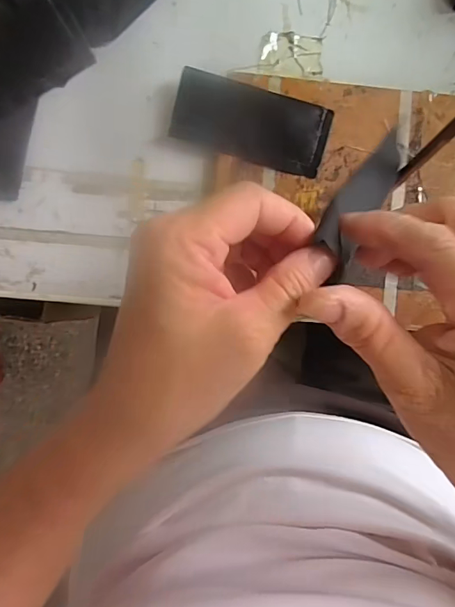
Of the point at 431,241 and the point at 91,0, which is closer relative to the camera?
the point at 431,241

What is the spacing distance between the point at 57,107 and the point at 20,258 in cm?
11.9

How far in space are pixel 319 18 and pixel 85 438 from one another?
340 millimetres

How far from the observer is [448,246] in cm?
14.7

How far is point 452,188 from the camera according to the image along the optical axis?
12.55 inches

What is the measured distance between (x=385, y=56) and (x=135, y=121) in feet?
0.669

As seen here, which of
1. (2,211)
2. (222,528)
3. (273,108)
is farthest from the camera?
(2,211)

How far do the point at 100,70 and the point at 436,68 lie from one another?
0.263 meters

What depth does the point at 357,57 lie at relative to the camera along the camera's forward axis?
0.331 m

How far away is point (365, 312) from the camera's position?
15.5cm

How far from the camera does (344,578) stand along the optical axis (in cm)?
25.4

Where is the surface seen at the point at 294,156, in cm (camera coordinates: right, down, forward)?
(5.0, -11.0, 32.3)

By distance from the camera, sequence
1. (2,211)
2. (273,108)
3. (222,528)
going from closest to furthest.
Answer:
(222,528) < (273,108) < (2,211)

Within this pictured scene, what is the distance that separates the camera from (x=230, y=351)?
6.04 inches

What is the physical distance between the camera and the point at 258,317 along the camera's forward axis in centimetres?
15.7

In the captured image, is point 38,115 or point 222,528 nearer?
point 222,528

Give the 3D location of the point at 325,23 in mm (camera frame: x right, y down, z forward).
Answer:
(78, -223, 331)

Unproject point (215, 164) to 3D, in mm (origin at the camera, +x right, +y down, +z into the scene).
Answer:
(-8, -106, 333)

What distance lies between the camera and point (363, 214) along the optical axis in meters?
0.169

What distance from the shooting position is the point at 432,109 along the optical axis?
0.315 m

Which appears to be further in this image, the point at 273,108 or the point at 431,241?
the point at 273,108

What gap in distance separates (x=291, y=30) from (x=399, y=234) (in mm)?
259

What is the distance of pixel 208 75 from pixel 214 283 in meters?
0.228
